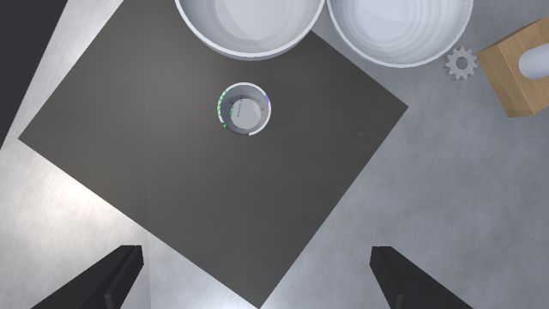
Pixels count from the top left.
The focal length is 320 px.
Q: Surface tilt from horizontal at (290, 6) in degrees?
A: around 34 degrees
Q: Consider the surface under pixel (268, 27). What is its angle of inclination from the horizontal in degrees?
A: around 0 degrees
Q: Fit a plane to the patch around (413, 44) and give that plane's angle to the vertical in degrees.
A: around 54 degrees
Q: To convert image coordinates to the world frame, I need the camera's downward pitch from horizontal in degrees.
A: around 86 degrees
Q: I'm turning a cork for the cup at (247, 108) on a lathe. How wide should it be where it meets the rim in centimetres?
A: around 4.5 centimetres
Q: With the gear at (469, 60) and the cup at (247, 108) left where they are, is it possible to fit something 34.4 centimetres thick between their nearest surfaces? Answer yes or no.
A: no
